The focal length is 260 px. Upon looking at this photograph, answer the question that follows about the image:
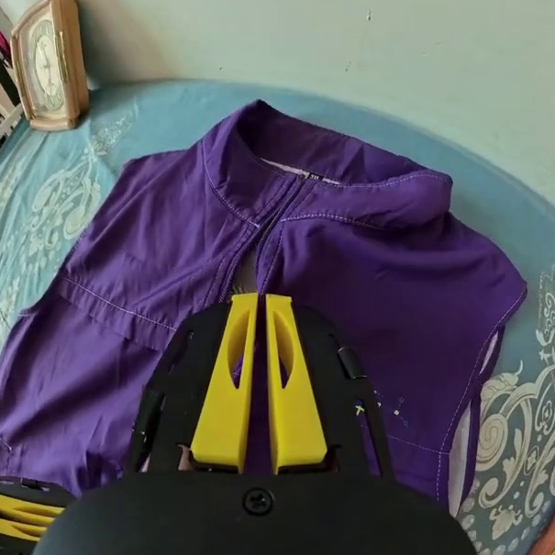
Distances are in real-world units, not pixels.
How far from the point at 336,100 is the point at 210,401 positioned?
1.069 ft

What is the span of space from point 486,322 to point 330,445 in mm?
182

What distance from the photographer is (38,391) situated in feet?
0.576

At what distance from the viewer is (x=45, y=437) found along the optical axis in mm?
152

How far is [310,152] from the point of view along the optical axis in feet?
0.734

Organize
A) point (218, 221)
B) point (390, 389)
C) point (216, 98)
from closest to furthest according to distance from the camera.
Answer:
point (390, 389)
point (218, 221)
point (216, 98)

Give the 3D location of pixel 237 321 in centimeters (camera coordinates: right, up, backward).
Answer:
(-1.6, -1.7, -9.7)

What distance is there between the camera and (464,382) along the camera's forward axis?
150mm

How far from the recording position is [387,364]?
159 mm

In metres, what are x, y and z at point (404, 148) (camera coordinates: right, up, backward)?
(0.128, 0.132, -0.228)

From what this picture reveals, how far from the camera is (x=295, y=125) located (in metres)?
0.238

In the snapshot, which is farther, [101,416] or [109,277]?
[109,277]

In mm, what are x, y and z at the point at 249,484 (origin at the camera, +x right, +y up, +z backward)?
(-5, -43, -43)

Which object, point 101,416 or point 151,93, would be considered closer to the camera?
point 101,416

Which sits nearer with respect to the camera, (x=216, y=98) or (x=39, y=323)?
(x=39, y=323)

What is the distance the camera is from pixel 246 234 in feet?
0.643

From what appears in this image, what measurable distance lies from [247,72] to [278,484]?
0.411 m

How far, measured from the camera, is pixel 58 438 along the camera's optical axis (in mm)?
152

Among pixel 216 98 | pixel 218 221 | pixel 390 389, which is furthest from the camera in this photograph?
pixel 216 98

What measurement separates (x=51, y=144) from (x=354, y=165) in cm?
53.9

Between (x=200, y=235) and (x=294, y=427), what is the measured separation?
0.172 m

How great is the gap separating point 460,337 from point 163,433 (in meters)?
0.195

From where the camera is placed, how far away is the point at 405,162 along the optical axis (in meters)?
0.193
